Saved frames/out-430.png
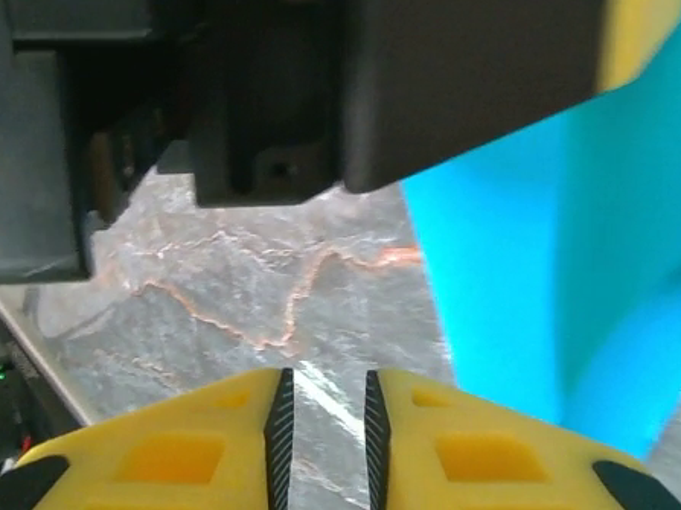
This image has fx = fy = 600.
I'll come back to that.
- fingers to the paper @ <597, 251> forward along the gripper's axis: 3.2 cm
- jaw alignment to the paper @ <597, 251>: 5.4 cm right / 0.5 cm up
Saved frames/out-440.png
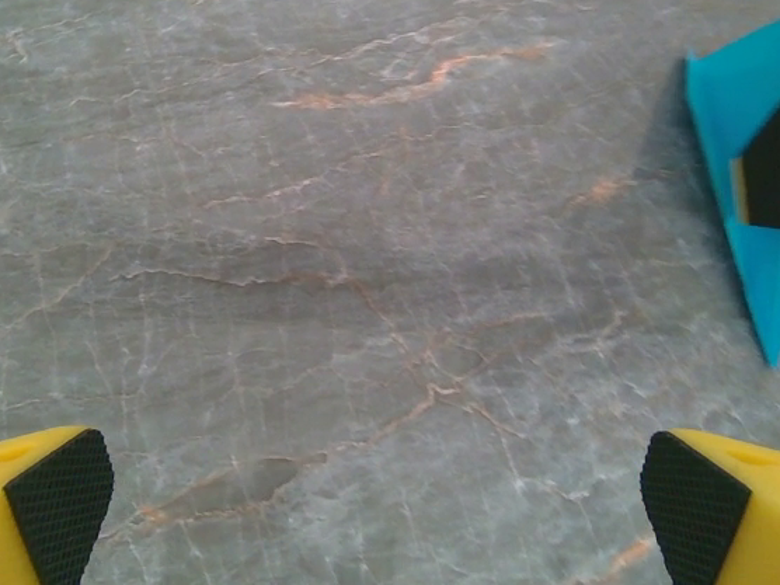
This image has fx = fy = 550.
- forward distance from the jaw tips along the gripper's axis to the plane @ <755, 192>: 17.4 cm
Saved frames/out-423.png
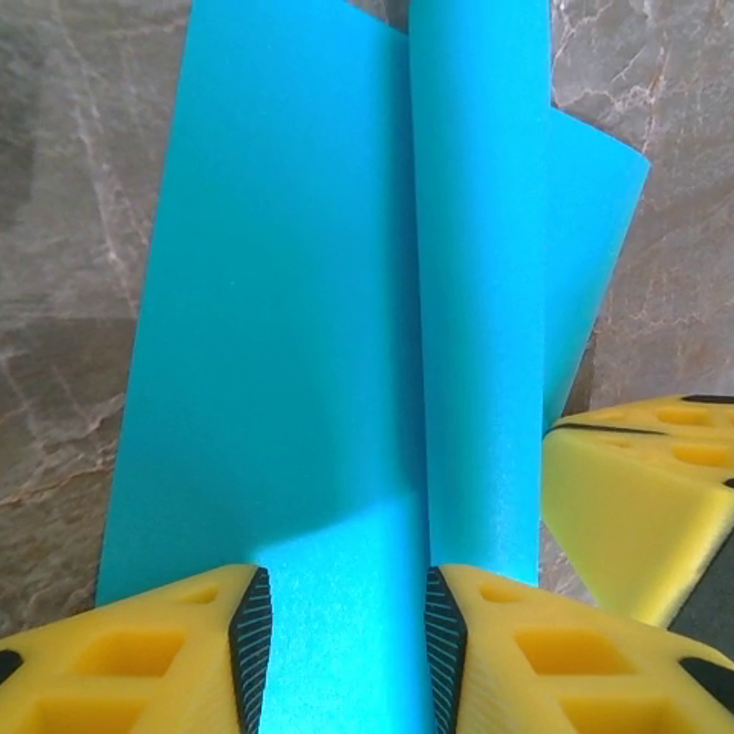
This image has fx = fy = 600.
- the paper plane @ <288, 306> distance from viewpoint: 8.3 cm
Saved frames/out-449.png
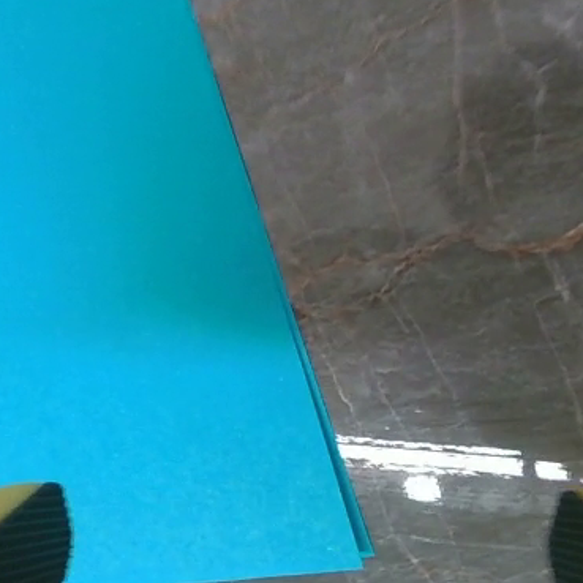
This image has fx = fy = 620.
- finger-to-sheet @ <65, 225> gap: 7.8 cm
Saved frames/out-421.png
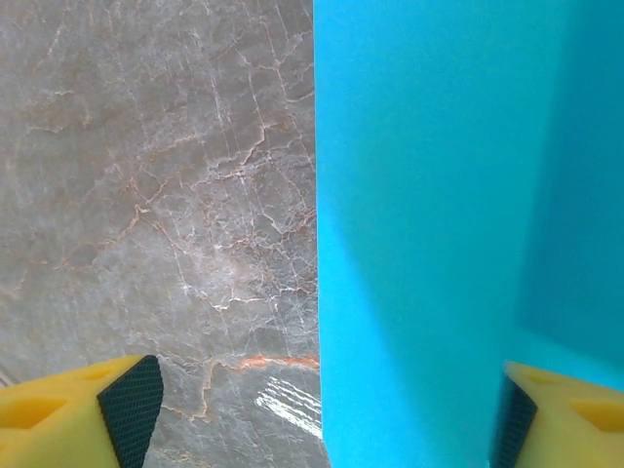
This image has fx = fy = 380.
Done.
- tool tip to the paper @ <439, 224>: 5.6 cm
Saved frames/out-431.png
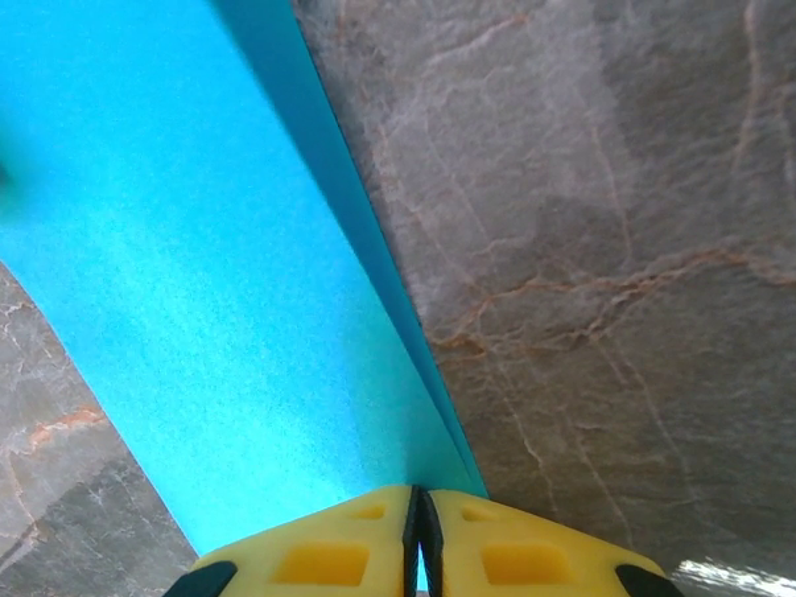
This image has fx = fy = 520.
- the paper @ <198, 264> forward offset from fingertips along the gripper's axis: 1.7 cm
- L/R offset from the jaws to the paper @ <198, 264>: 4.1 cm left
